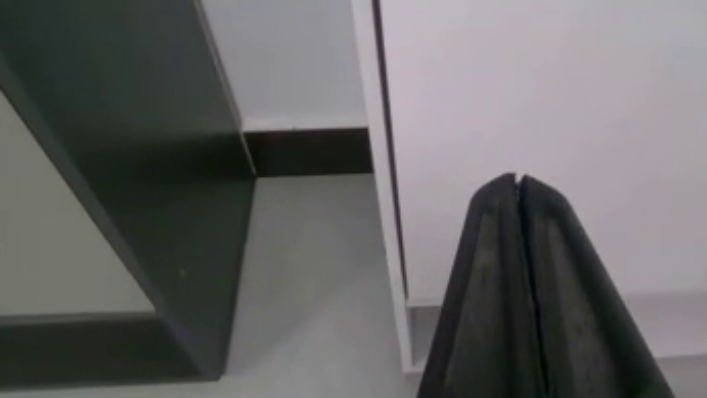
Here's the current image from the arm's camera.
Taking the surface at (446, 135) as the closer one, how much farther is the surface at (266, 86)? 346 mm.
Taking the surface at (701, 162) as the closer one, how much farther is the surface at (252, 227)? 393 mm.
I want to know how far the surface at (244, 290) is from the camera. 771 mm.
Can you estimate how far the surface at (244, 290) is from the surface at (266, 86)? 228 mm.
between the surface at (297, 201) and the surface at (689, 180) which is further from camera The surface at (297, 201).
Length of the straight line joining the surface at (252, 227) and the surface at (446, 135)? 441 mm.
